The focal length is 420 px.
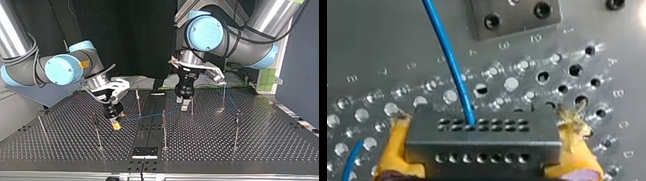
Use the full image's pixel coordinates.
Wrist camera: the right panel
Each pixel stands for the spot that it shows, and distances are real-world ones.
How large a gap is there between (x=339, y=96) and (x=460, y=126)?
179 mm

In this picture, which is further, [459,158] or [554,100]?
[554,100]

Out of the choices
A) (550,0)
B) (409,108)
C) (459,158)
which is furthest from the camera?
(409,108)

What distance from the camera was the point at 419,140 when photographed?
0.117 meters

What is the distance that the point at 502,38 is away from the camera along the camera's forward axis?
0.864 ft

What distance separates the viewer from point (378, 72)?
0.273 m

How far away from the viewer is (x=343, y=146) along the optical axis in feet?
0.928

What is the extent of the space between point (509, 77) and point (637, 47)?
79mm

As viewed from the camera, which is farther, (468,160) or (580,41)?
(580,41)

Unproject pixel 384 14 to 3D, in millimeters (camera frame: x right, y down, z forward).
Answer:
(-64, -47, 267)

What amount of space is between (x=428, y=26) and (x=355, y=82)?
0.060 m

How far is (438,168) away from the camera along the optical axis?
0.118m

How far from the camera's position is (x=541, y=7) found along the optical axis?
25.2 cm

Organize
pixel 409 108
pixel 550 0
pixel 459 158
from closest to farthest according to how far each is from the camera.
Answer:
pixel 459 158 < pixel 550 0 < pixel 409 108

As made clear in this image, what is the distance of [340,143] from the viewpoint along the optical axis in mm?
282

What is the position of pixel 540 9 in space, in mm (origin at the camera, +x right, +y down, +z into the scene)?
(32, -48, 252)

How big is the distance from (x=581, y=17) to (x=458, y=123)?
15.8 centimetres

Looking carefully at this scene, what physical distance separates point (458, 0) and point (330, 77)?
9.7cm

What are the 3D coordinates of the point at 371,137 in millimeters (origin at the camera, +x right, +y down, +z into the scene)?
(-76, 32, 280)

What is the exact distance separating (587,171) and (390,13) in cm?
19.0

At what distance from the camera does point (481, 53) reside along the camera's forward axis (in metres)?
0.266

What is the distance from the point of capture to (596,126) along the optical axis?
268 millimetres

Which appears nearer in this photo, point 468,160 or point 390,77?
point 468,160
